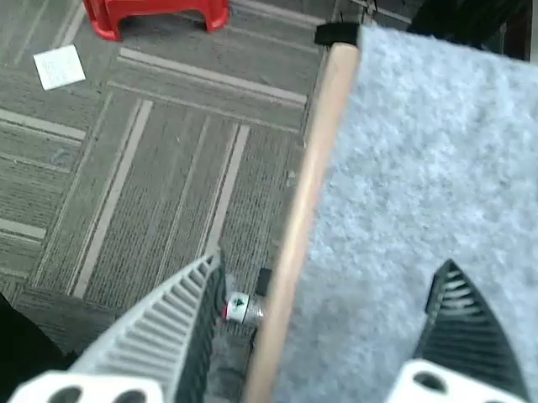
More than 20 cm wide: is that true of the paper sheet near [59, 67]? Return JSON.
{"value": false}
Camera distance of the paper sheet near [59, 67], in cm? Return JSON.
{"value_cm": 94.2}
